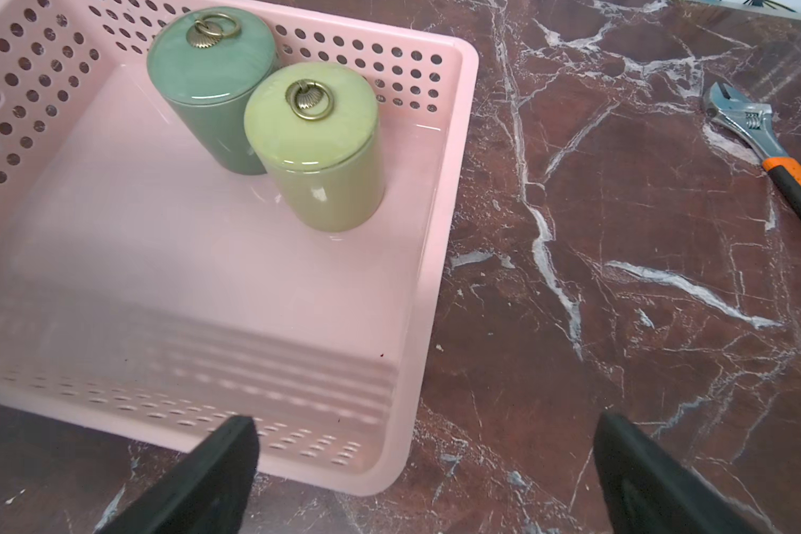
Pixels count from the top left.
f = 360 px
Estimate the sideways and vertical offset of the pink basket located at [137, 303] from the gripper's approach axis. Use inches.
left 8.0 in / down 2.7 in
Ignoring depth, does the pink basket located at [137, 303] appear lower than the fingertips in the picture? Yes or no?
no
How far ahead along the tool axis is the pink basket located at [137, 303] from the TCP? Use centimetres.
approximately 14.0 cm
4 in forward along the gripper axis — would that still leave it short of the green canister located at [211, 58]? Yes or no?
yes
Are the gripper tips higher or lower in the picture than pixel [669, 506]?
higher
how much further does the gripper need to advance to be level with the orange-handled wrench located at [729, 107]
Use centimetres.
approximately 28.3 cm
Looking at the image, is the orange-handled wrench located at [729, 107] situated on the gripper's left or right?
right
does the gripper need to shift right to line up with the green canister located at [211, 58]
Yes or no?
no
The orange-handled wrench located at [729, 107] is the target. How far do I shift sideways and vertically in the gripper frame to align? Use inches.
right 11.0 in / up 1.3 in
